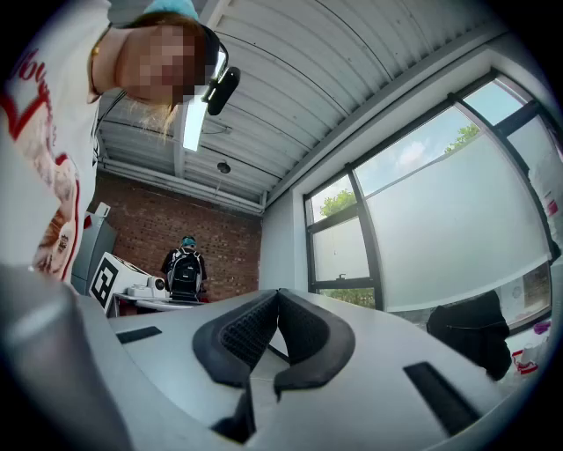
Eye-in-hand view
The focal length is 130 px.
How distant is the brick wall at (220, 247) from the surface at (310, 254)? Reply in plain English.
Around 1.66 m.
Measure the straight-line distance from the surface at (385, 168) to the surface at (214, 255). Reply in plain English.
Roughly 2.96 m in a straight line.
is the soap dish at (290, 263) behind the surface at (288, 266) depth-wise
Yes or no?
I can't tell, because I don't see any soap dish.
Quick one: depth of the surface at (193, 195)? Reply in plain English.
Roughly 2.30 m from the viewpoint.
